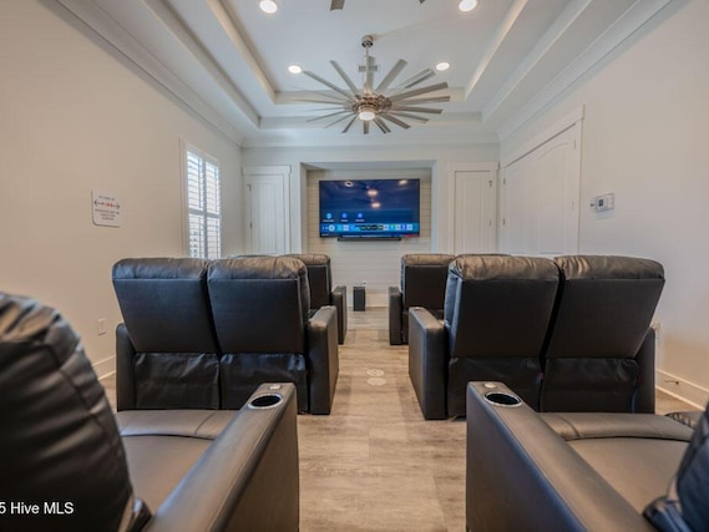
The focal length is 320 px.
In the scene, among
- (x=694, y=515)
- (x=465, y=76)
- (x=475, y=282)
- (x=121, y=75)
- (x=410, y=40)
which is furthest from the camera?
(x=465, y=76)

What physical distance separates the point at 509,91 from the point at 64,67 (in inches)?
180

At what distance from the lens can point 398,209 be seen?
647 centimetres

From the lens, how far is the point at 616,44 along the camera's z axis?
2849 mm

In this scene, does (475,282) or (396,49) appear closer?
(475,282)

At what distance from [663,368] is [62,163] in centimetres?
473

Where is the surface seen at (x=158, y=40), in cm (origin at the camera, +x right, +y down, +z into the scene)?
(-183, -211, 303)

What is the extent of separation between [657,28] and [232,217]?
18.0 feet

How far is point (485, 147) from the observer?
18.9 feet

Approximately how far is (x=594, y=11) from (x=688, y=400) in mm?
3085

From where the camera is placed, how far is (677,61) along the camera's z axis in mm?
2283

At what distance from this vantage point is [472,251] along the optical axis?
592cm

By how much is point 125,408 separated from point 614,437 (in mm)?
2332

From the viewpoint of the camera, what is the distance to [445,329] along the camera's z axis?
188 cm

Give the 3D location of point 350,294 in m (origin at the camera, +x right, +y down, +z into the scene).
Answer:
(-0.08, 0.59, 6.64)

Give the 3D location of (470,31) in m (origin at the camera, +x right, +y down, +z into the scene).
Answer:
(1.23, -2.48, 3.42)

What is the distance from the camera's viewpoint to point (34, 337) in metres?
0.37

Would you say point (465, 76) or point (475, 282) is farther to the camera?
point (465, 76)

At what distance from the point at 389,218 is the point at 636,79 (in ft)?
13.8

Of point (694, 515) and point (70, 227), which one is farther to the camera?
point (70, 227)

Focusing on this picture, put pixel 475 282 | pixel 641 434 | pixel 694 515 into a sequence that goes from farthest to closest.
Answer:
1. pixel 475 282
2. pixel 641 434
3. pixel 694 515

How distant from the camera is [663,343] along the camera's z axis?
2407 mm

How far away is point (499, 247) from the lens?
5.79 m
